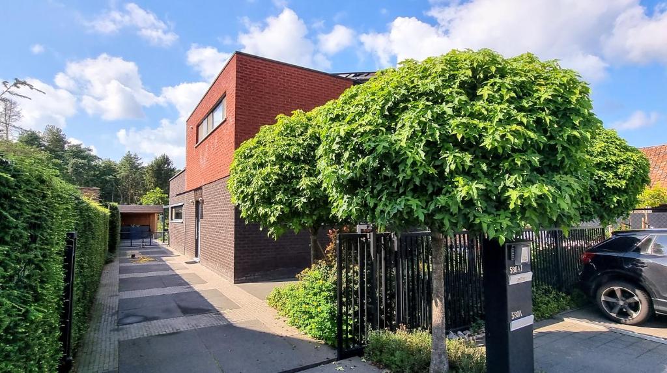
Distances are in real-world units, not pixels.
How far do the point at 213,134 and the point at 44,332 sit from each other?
9041mm

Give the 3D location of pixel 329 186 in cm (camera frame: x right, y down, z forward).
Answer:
(-4, 0, 353)

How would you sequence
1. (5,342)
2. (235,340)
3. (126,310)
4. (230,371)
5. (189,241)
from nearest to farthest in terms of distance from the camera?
(5,342) < (230,371) < (235,340) < (126,310) < (189,241)

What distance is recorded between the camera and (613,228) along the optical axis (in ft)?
34.2

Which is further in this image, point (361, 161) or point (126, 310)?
point (126, 310)

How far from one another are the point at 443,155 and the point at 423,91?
0.66m

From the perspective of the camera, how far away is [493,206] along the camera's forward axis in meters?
2.77

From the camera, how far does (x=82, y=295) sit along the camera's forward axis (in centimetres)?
494

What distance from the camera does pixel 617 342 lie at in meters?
4.83

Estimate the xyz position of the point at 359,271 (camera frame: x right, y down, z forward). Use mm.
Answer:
(337, 1083, 4395)

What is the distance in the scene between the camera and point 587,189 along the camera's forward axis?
3100 mm

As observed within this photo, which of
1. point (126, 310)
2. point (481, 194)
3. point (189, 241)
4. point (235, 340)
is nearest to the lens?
point (481, 194)

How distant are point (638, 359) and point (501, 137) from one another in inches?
152

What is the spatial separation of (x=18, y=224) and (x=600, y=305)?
25.7 ft

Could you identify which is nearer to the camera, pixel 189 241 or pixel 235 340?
pixel 235 340

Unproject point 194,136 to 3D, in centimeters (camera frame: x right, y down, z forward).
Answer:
(-569, -205, 1406)

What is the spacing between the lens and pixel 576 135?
2.68 metres

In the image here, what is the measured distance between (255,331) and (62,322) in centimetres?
245

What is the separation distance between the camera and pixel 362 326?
4496mm

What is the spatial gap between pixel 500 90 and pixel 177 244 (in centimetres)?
1738

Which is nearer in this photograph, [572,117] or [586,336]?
[572,117]

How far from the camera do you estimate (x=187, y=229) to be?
14.7m

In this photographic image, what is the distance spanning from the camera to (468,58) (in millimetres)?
3051
